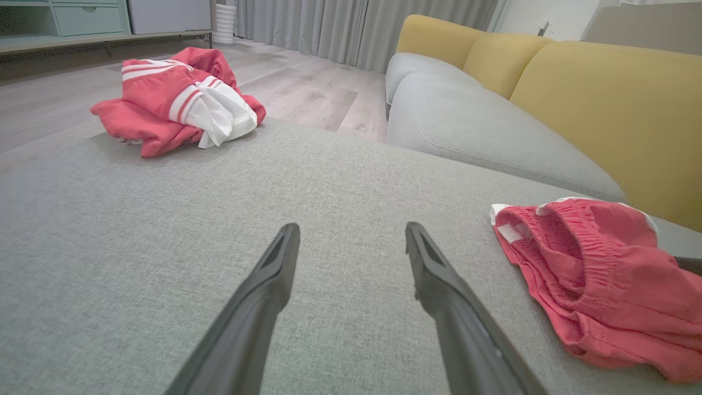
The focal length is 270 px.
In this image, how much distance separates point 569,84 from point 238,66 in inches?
86.84

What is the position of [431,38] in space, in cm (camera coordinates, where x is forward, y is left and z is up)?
(240.9, -73.0, 155.7)

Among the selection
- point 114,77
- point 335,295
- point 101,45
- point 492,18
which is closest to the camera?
point 335,295

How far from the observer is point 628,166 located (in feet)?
2.249

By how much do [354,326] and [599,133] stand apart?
1055mm

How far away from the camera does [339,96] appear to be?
6.641 feet

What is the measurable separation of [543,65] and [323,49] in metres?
2.770

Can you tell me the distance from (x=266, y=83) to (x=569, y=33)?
1957 millimetres

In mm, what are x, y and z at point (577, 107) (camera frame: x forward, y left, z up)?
(933, -812, 366)

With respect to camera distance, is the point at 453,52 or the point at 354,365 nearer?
the point at 354,365

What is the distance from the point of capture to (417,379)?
0.484 feet

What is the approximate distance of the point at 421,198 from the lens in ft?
0.937

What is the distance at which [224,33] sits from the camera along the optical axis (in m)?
2.673

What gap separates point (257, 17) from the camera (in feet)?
10.551

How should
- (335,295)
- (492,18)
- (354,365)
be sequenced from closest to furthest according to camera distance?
1. (354,365)
2. (335,295)
3. (492,18)

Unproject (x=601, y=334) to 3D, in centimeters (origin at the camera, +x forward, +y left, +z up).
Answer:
(16.3, -16.0, -8.0)

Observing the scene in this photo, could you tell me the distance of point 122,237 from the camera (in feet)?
0.598

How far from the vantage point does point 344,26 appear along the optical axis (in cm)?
314.7

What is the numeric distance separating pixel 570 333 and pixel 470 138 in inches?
21.01

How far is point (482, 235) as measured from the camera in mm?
253

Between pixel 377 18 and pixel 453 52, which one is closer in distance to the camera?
pixel 453 52

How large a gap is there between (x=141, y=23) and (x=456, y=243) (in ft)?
7.846

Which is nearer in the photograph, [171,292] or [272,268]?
[272,268]
